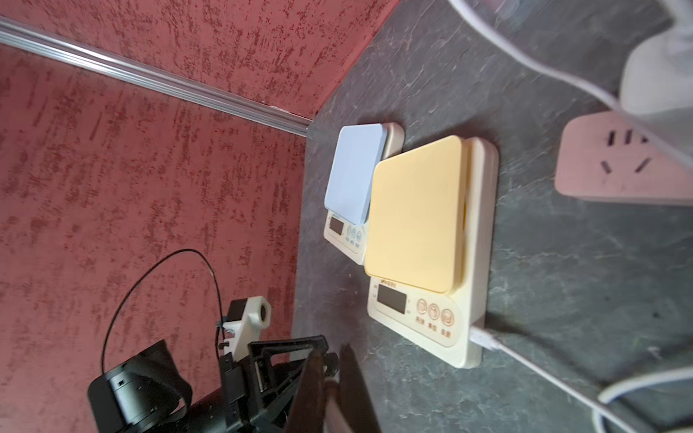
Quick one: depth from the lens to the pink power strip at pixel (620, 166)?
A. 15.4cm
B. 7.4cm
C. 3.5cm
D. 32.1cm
A
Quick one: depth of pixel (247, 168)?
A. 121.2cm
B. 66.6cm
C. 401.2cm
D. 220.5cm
B
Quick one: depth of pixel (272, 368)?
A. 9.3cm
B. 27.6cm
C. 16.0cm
B
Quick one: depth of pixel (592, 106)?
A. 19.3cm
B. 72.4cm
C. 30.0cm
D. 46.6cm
A
